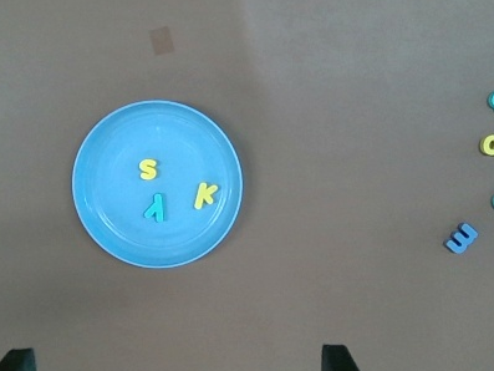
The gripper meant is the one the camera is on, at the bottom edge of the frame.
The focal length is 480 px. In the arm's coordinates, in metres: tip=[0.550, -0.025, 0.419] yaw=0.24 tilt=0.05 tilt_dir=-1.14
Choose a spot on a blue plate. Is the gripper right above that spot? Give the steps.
Blue plate: pixel (139, 217)
Going straight down, the gripper lands at: (200, 179)
Gap right in the picture ~ -0.075 m
Gap up in the picture ~ -0.045 m
Picture right, in the arm's axes = (cos(yaw), sin(yaw)) = (cos(0.24), sin(0.24)) = (0.971, 0.238)
Picture up, in the arm's axes = (-sin(yaw), cos(yaw)) = (-0.238, 0.971)
Move = gap right * picture right + gap up * picture up = -0.075 * (0.971, 0.238) + (-0.045) * (-0.238, 0.971) = (-0.062, -0.062) m
Target = tip + move = (0.550, -0.025) + (-0.062, -0.062) = (0.488, -0.087) m
Distance to move = sqrt((-0.062)**2 + (-0.062)**2) = 0.088 m
Lined up (within 0.02 m)? 0.088 >= 0.02, so no
